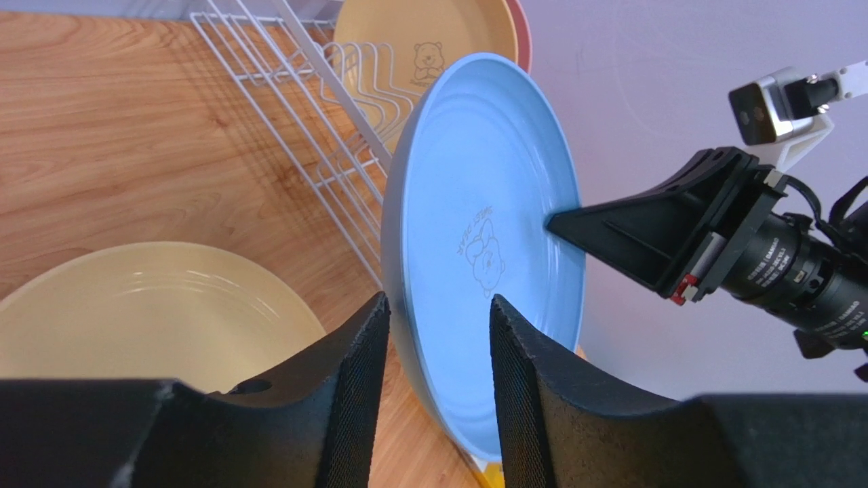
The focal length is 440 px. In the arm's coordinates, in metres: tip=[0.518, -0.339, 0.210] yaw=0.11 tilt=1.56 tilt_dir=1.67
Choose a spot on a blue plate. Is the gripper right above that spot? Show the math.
Blue plate: pixel (480, 234)
Going straight down, the gripper lands at: (415, 315)
Offset right in the picture ≈ 0.062 m
Offset up in the picture ≈ 0.086 m
Picture right, in the arm's axes = (cos(yaw), sin(yaw)) = (cos(0.11), sin(0.11)) = (0.994, 0.110)
Picture up, in the arm's axes = (-sin(yaw), cos(yaw)) = (-0.110, 0.994)
Move = offset right * picture right + offset up * picture up = 0.062 * (0.994, 0.110) + 0.086 * (-0.110, 0.994) = (0.052, 0.092) m
Goal = tip + move = (0.518, -0.339) + (0.052, 0.092) = (0.570, -0.247) m
Distance to move = sqrt(0.052^2 + 0.092^2) = 0.106 m
Lined up (within 0.02 m)? 0.106 >= 0.02, so no
